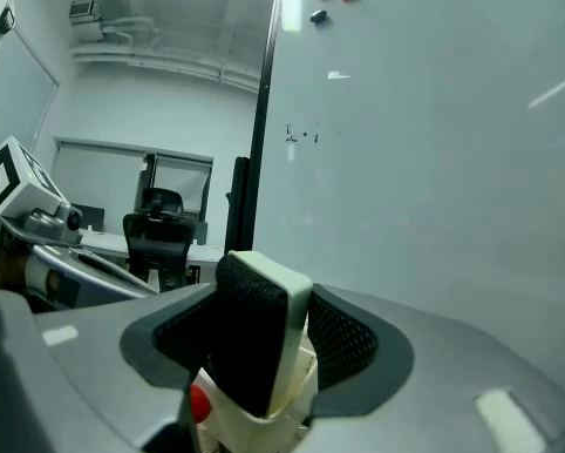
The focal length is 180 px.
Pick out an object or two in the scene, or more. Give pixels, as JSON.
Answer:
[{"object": "eraser", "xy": [249, 343]}]

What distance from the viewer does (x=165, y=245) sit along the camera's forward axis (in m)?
1.13

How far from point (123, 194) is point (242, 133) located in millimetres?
1656

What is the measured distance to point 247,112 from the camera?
6.602 feet

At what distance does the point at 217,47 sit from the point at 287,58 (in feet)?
8.53

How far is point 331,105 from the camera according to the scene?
163mm

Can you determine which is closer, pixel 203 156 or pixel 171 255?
pixel 171 255

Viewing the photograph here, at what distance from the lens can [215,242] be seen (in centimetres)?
204.2

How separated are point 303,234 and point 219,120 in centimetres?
231.1

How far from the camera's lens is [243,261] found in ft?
0.35

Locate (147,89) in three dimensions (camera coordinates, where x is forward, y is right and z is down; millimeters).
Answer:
(1441, -1684, -1669)

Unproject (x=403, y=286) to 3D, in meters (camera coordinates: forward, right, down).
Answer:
(0.129, 0.098, 0.051)

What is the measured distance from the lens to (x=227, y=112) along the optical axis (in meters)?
1.91

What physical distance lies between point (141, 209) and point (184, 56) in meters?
1.92

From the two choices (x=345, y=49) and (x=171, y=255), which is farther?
(x=171, y=255)

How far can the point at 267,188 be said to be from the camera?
0.675 ft

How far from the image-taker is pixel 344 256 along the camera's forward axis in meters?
0.16

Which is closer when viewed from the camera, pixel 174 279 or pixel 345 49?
pixel 345 49
